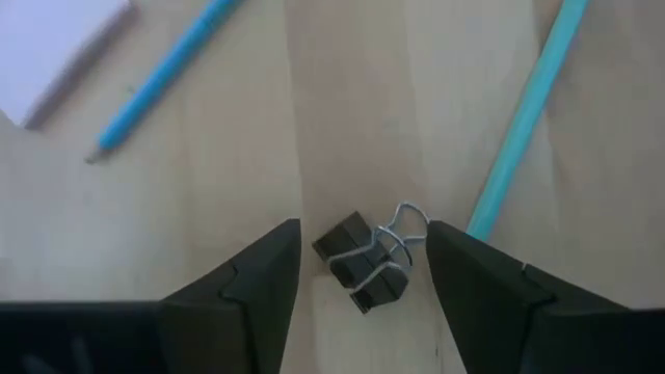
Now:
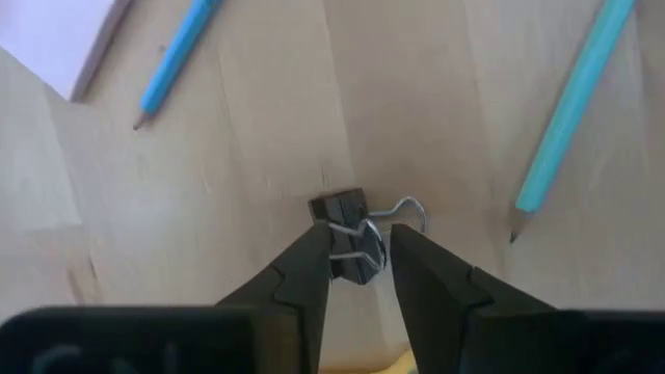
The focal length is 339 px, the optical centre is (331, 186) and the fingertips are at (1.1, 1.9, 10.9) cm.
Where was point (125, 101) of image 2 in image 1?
[83, 134]
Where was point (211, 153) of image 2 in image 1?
[164, 193]
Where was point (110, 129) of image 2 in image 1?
[61, 160]
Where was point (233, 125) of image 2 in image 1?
[190, 168]
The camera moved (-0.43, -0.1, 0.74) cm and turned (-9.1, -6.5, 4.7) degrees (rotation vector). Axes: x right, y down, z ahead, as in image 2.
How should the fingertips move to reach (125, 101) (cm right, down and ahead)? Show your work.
Match in image 1: (83, 134)
Lens distortion: small
Without the rotation = (83, 134) rotated by (9.1, 6.5, -4.7) degrees = (126, 102)
Disparity in x = 126 - 125 = 1 px, too small to triangulate
Estimated depth ~ 14.8 cm
Right of the camera = (x - centre x) * depth / focal length = (125 - 331) * 14.8 / 339 = -9.0 cm
Down from the camera = (y - centre y) * depth / focal length = (101 - 186) * 14.8 / 339 = -3.7 cm
Offset = (right, down, depth) - fingertips = (-9.0, -3.7, 14.8) - (1.1, 1.9, 10.9) = (-10.1, -5.6, 3.9) cm
Between the fingers? no
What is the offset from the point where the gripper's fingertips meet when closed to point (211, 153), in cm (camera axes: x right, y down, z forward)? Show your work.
Match in image 1: (164, 193)
Lens distortion: small
Without the rotation = (164, 193) rotated by (9.1, 6.5, -4.7) degrees = (208, 151)
Disparity in x = 208 - 211 = -3 px, too small to triangulate
Estimated depth ~ 14.1 cm
Right of the camera = (x - centre x) * depth / focal length = (211 - 331) * 14.1 / 339 = -5.0 cm
Down from the camera = (y - centre y) * depth / focal length = (153 - 186) * 14.1 / 339 = -1.4 cm
Offset = (right, down, depth) - fingertips = (-5.0, -1.4, 14.1) - (1.1, 1.9, 10.9) = (-6.1, -3.3, 3.2) cm
Between the fingers? no
